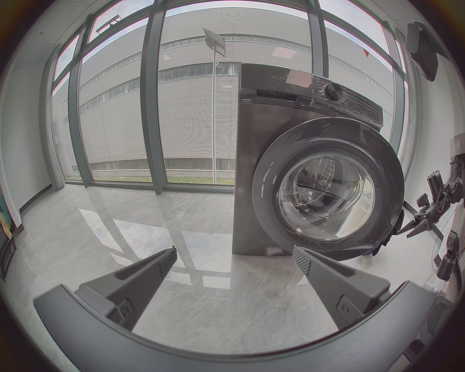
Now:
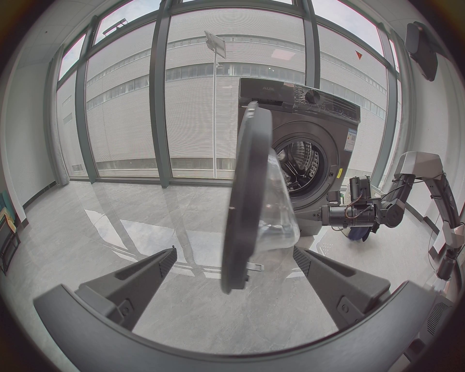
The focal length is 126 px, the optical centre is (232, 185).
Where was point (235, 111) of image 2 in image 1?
[235, 112]
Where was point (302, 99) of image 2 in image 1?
[321, 94]
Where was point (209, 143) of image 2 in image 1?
[209, 144]
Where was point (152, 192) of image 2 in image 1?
[145, 199]
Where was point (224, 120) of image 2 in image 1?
[224, 120]
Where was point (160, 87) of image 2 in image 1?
[152, 84]
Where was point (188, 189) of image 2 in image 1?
[184, 196]
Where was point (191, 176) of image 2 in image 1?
[188, 181]
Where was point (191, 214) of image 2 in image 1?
[186, 226]
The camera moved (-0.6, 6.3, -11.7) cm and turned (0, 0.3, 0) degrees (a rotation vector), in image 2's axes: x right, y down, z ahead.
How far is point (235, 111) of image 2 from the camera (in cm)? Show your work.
Match in image 1: (235, 112)
Lens distortion: too large to triangulate
Estimated depth ≈ 107.8 cm
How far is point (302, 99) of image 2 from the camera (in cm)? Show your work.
Match in image 1: (321, 94)
Lens distortion: too large to triangulate
Estimated depth ≈ 39.1 cm
